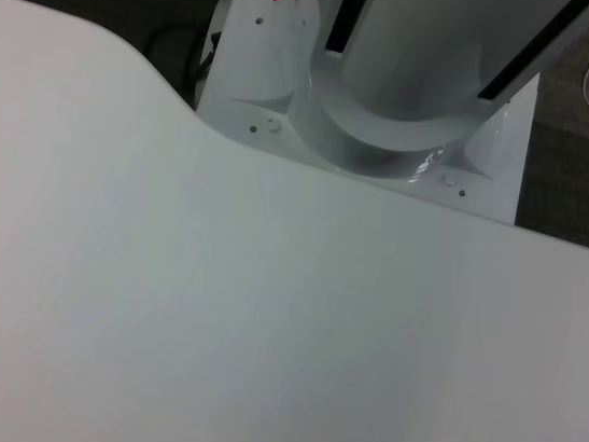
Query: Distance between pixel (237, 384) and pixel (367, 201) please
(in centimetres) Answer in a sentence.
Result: The actual distance between pixel (237, 384) and pixel (367, 201) is close to 7.1 centimetres.
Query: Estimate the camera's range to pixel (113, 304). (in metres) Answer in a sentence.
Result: In this image, the depth of pixel (113, 304) is roughly 0.193 metres.
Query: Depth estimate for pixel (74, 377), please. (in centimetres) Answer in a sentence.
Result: The range from the camera to pixel (74, 377) is 18.6 centimetres.
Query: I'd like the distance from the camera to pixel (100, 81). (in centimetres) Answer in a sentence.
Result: The distance from the camera to pixel (100, 81) is 21.0 centimetres.
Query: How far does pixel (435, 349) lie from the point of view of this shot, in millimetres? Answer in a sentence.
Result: The distance between the lens and pixel (435, 349) is 204 millimetres.
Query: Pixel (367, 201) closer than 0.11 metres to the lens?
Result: No
